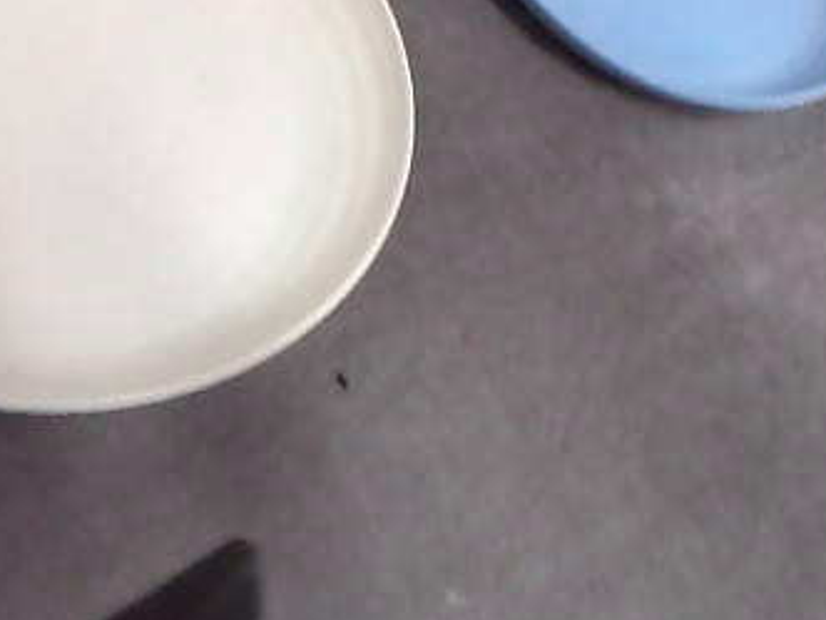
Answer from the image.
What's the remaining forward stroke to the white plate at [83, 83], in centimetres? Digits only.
23.7
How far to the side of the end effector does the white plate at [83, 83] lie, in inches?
5.7 left
